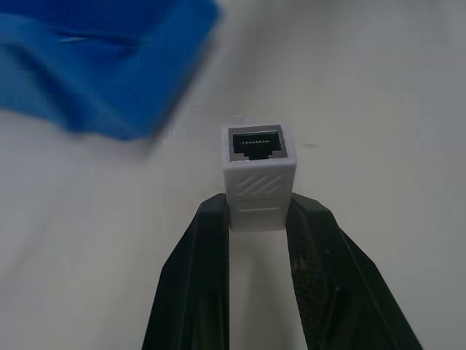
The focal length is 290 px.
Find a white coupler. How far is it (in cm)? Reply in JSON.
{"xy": [259, 179], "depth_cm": 8.2}
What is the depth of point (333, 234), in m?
0.07
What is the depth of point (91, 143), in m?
0.18
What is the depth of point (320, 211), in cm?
7.7
